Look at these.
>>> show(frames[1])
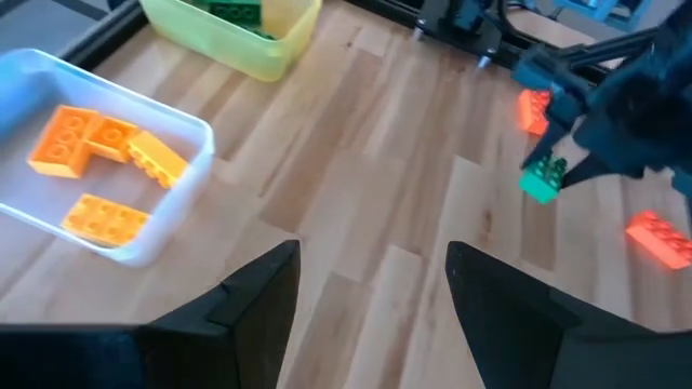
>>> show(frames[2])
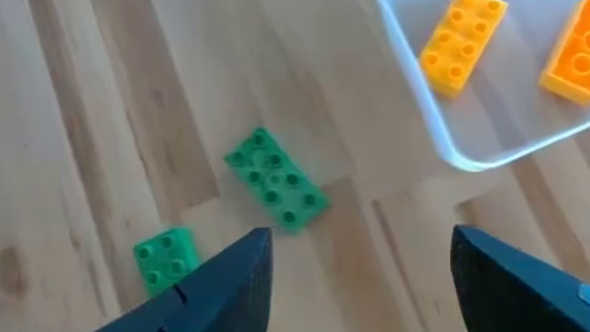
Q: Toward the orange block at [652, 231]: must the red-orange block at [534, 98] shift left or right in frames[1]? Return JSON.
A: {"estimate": "right"}
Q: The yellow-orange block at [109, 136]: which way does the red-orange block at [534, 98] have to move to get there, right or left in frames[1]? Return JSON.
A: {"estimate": "left"}
